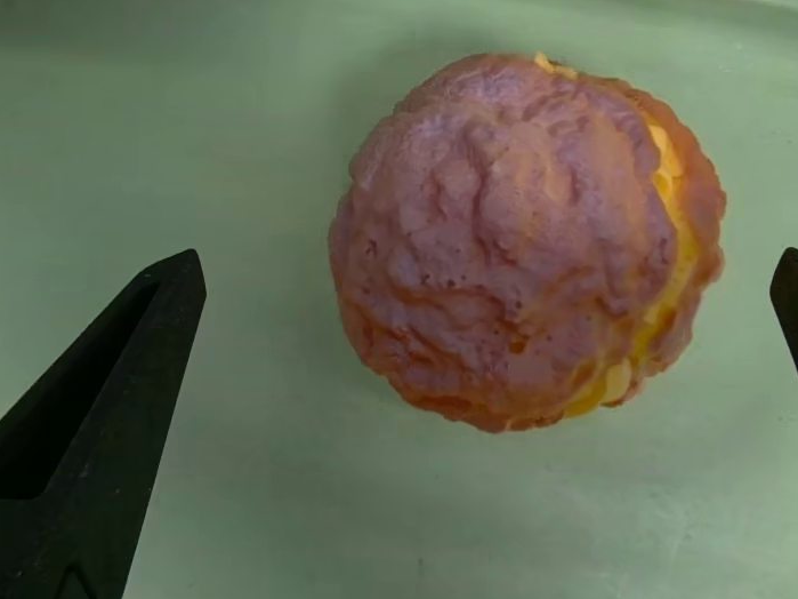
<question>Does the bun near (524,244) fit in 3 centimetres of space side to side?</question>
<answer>no</answer>
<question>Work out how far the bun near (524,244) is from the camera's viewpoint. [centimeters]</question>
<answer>11.7 centimetres</answer>
